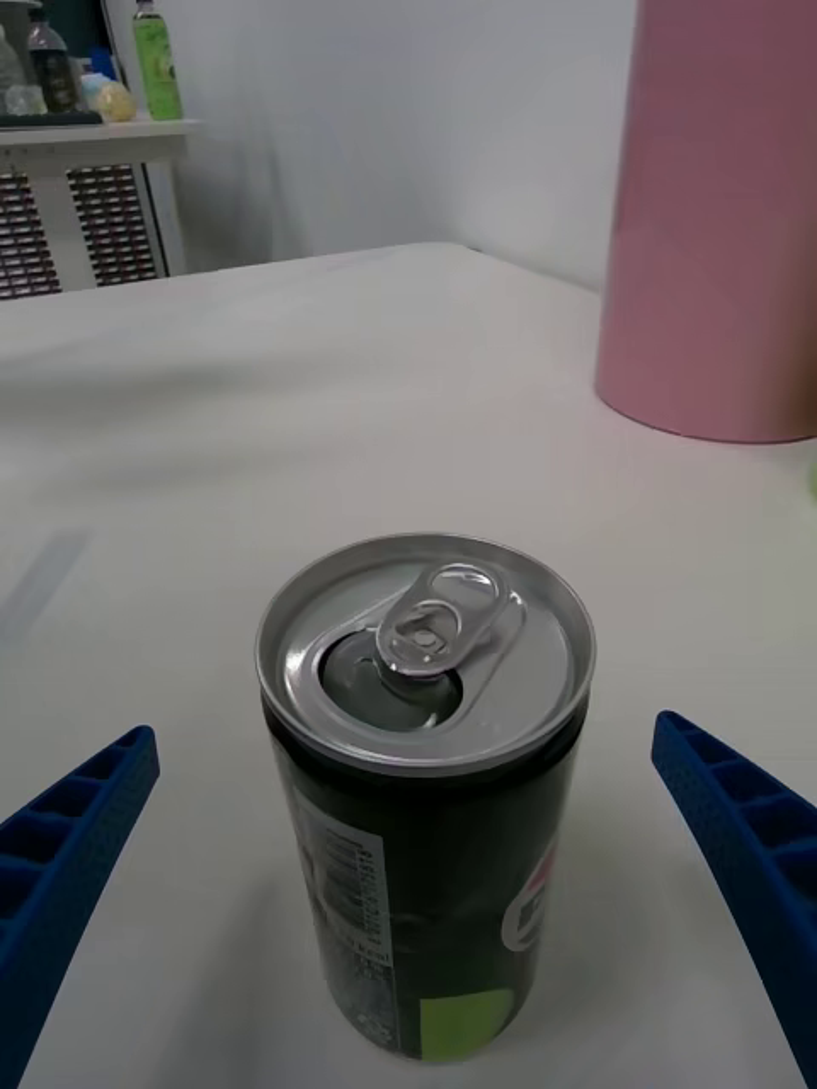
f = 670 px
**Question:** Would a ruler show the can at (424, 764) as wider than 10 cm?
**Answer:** No.

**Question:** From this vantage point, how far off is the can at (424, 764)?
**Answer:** 8.6 cm.

